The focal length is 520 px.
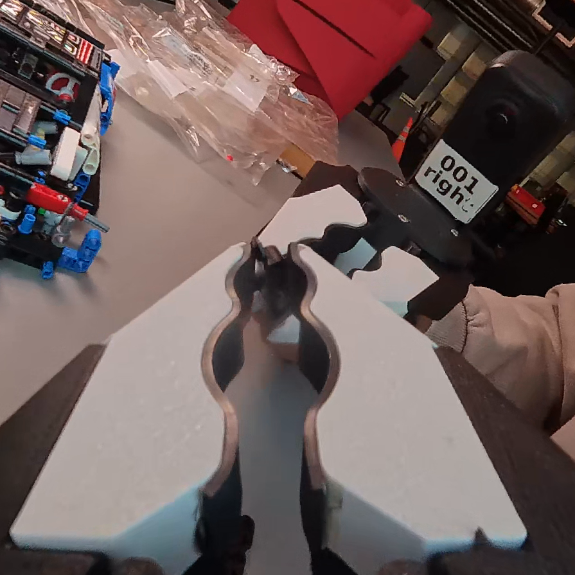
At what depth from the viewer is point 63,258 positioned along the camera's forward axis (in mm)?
264

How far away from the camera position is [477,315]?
0.39 m

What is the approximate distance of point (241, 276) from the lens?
12.0cm

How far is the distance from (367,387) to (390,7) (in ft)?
3.38

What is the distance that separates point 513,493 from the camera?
70mm

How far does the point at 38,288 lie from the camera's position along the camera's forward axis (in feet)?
0.80

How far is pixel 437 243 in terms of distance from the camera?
0.26 metres

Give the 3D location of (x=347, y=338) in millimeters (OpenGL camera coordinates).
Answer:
(11, -10, -98)

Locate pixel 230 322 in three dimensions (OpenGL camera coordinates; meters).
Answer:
(-0.012, -0.007, -0.102)

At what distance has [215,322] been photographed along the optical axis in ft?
0.33

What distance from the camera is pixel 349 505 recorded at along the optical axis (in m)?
0.07

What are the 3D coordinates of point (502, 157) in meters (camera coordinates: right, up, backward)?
(0.103, 0.062, -0.253)

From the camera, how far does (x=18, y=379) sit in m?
0.20
